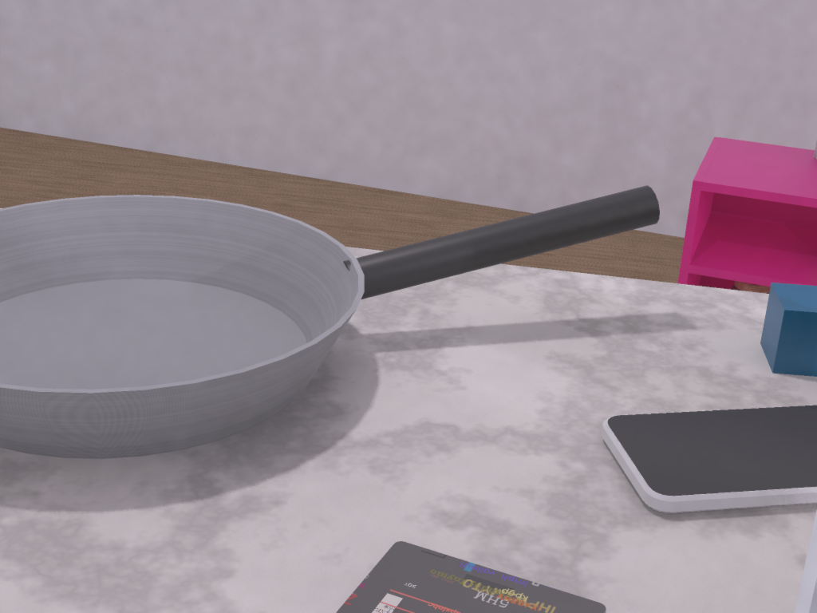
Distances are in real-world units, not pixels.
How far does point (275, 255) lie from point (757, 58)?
2.851 metres

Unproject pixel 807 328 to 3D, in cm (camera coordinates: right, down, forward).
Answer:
(20.3, 1.1, 62.6)

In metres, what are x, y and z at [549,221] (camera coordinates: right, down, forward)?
(0.074, -0.045, 0.651)

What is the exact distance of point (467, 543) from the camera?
1.597 ft

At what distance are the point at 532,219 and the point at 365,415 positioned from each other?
14.9 centimetres

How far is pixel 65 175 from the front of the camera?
12.381 ft

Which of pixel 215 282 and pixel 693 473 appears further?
pixel 215 282

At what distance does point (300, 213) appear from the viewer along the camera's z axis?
3.561 meters

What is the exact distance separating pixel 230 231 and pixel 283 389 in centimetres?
17.0

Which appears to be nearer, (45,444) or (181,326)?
(45,444)

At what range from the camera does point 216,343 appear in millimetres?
630

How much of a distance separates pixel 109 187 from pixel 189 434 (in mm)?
3277

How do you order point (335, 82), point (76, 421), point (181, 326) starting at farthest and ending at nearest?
point (335, 82) > point (181, 326) > point (76, 421)

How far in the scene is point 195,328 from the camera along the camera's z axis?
0.645 meters

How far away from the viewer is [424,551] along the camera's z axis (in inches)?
18.88

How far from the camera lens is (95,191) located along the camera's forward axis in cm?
364.7

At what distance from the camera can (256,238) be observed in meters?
0.691

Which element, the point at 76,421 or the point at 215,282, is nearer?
the point at 76,421

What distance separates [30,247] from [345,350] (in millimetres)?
189

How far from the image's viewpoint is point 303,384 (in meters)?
0.578

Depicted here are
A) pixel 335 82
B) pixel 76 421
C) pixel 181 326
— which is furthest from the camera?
pixel 335 82

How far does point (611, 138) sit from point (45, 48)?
73.67 inches

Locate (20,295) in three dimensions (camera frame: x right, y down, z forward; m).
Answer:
(-0.212, -0.006, 0.672)
